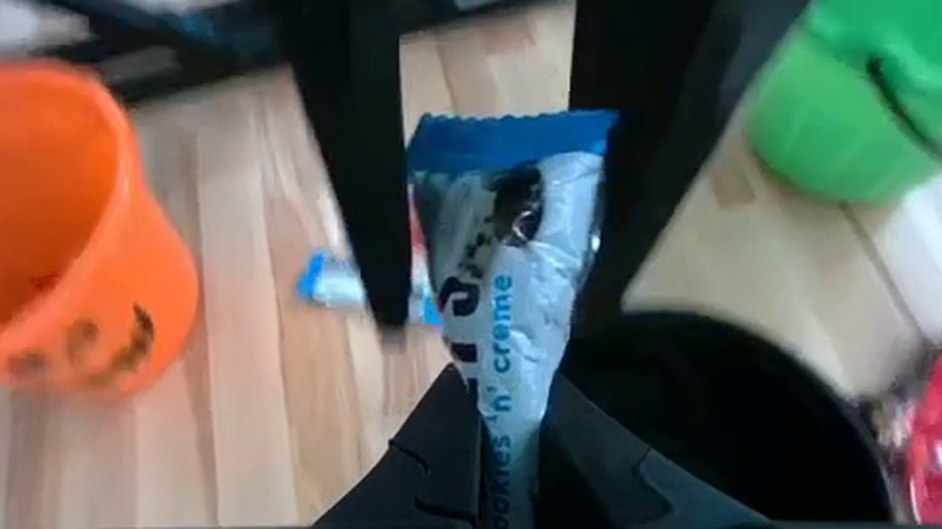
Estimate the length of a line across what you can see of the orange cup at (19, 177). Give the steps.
Physical span ≈ 15.9 cm
Edge pixels: (19, 62), (19, 382)
Span in pixels = 382 - 62 = 320 px
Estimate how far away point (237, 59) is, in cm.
45.6
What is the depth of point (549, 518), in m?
0.082
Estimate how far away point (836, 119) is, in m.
0.308
